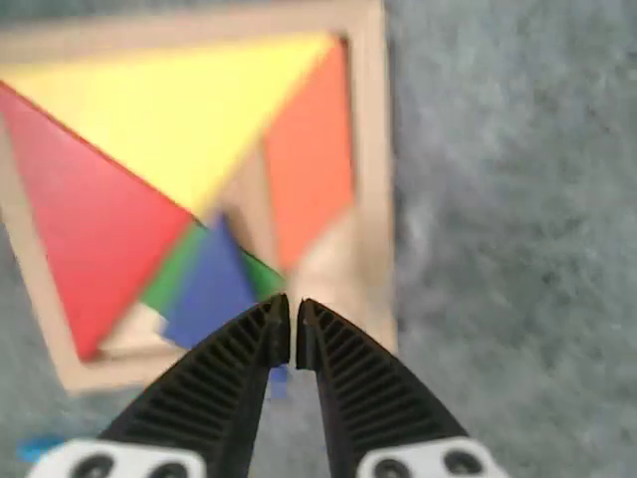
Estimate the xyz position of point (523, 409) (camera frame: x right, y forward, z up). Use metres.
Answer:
(0.088, 0.191, -0.074)

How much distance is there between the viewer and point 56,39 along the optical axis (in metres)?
0.134

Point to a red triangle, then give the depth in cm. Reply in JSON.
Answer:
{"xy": [90, 228], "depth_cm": 14.9}

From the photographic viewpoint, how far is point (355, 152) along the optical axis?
148mm

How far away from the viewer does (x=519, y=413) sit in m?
0.192

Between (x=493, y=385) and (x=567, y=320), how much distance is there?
1.56 inches

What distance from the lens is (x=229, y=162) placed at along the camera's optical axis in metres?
0.146

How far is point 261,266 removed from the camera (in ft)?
0.515

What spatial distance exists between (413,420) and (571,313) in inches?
4.84

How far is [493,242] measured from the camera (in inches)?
6.55

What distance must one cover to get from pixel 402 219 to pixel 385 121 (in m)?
0.036

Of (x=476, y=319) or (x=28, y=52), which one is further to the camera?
(x=476, y=319)

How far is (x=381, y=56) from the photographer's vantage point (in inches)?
5.47

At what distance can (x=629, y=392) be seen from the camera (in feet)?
0.622

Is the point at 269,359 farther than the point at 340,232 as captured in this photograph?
No

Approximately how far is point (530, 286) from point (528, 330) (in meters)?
0.019

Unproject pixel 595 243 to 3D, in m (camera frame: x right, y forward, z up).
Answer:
(0.104, 0.167, -0.004)

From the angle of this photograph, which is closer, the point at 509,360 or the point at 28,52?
the point at 28,52

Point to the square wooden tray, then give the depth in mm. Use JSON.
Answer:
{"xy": [373, 149], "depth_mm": 147}

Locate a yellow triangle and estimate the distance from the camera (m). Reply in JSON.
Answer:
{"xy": [189, 110], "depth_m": 0.141}
